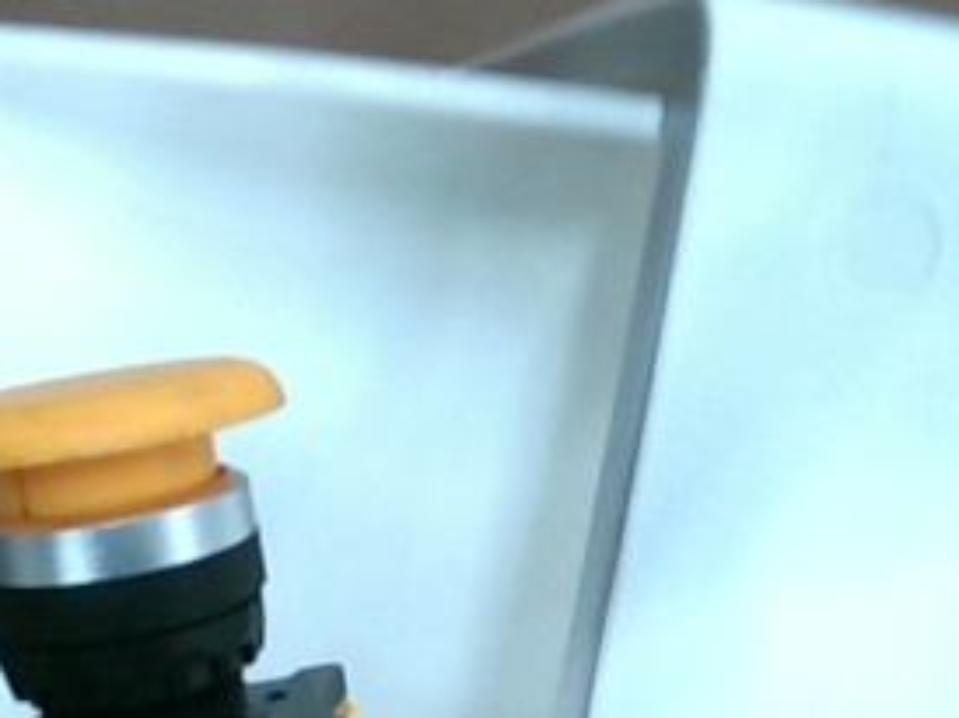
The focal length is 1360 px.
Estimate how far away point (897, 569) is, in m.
0.205
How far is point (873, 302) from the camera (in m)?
0.191
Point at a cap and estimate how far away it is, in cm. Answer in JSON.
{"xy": [99, 422], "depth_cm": 13.2}
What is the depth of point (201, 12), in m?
0.451
